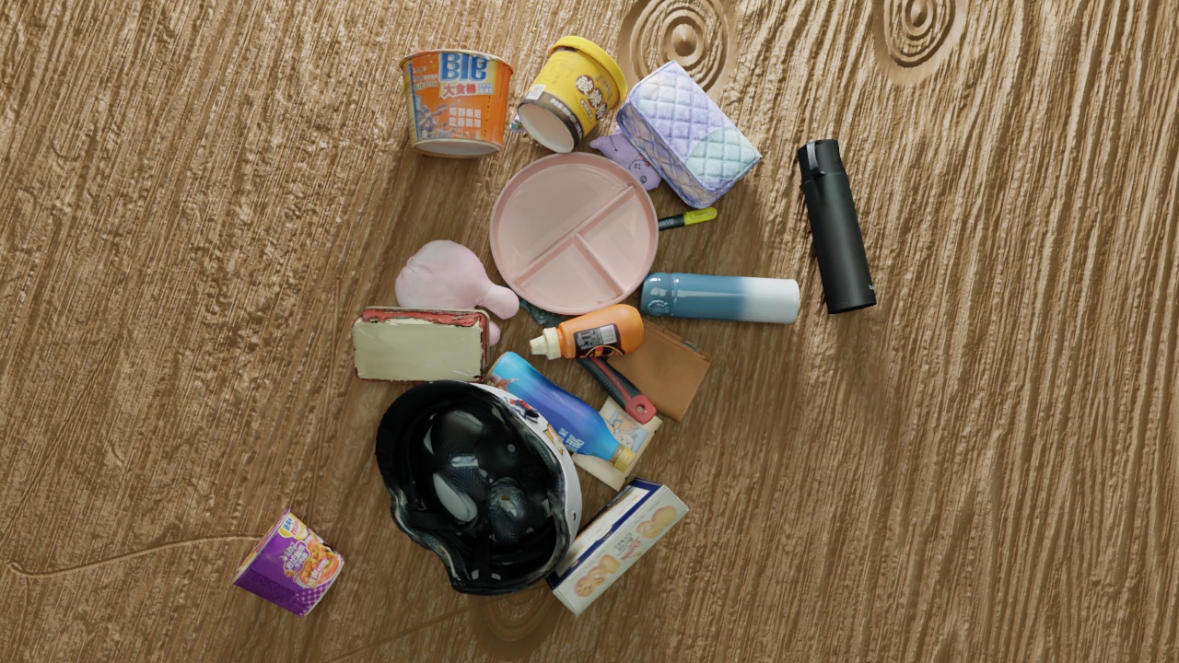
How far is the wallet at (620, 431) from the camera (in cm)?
115.0
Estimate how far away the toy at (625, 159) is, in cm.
119.3
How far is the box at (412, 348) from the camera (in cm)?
108.1
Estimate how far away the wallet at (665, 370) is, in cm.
116.4
